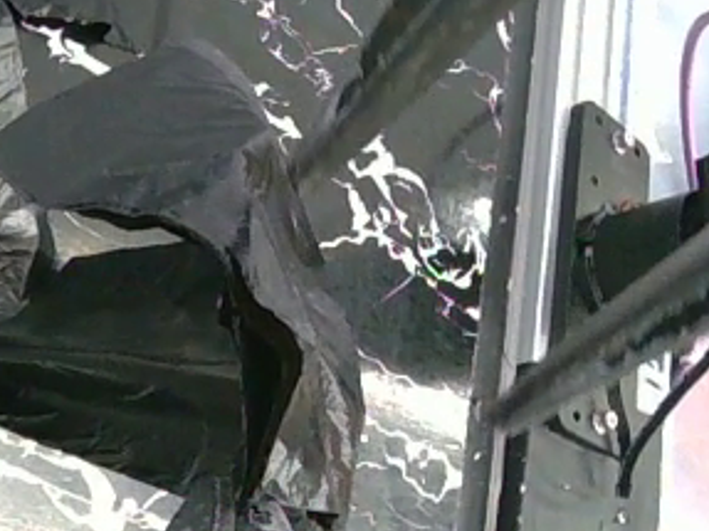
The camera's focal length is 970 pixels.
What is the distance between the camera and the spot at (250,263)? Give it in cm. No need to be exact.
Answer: 14 centimeters.
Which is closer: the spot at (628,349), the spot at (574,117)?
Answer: The spot at (628,349).
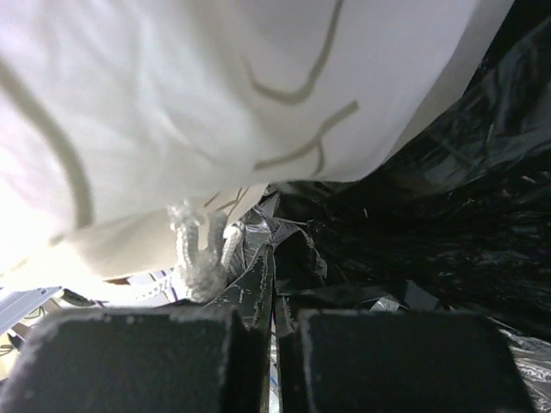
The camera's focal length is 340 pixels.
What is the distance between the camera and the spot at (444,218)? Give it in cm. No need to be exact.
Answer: 10 centimeters.
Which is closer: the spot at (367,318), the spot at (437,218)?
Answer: The spot at (367,318).
